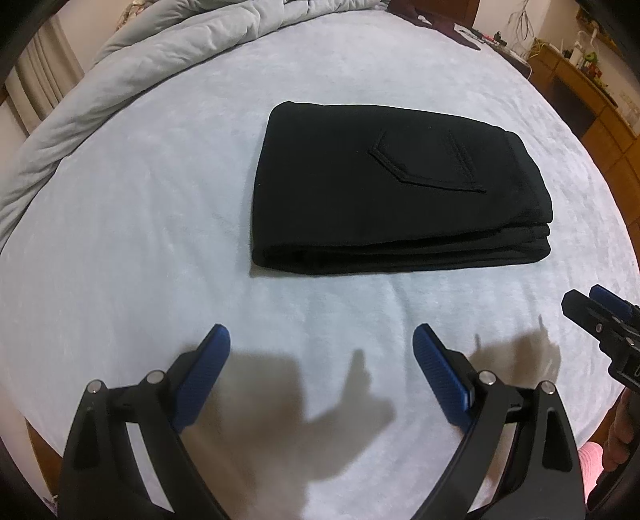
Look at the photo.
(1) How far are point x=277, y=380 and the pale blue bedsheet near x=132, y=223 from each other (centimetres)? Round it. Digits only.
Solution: 23
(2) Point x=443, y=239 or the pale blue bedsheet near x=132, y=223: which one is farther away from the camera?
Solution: pale blue bedsheet near x=132, y=223
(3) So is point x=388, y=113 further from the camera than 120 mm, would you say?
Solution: Yes
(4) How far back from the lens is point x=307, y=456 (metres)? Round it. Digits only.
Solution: 0.15
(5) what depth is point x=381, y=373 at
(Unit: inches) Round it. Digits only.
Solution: 7
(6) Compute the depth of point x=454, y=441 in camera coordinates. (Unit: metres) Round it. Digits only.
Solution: 0.15
